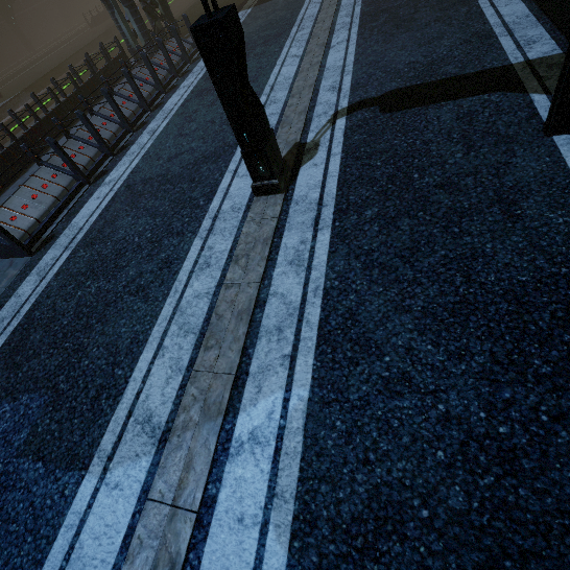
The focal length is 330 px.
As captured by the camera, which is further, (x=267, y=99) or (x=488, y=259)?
(x=267, y=99)

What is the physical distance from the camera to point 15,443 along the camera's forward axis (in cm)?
393

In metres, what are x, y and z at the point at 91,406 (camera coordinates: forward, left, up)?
(3.95, 2.33, -1.45)

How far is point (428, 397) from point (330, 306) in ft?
4.38

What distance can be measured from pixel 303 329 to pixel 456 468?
1804 mm

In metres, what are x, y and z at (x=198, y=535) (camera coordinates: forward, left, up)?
(2.92, 0.74, -2.12)

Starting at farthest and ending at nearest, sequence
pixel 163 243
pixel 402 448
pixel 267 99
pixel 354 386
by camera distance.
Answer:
1. pixel 267 99
2. pixel 163 243
3. pixel 354 386
4. pixel 402 448

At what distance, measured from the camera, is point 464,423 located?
2.89m

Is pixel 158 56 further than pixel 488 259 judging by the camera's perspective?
Yes

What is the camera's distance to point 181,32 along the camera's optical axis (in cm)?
1604

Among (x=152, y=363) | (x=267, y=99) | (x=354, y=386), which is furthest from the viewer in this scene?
(x=267, y=99)

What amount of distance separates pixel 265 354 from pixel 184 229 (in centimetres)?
297

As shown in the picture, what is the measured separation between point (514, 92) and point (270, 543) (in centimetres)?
685

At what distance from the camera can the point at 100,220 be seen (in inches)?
261

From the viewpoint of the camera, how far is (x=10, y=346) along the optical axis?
503cm

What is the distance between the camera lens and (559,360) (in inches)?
117

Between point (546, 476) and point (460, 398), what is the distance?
0.69 metres

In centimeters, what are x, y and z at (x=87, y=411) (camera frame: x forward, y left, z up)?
(393, 237, -150)

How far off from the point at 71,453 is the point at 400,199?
5061 mm

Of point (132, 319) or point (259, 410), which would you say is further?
point (132, 319)

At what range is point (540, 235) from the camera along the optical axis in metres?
3.73

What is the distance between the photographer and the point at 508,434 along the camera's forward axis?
277 centimetres

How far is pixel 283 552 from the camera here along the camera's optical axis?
2.68 meters
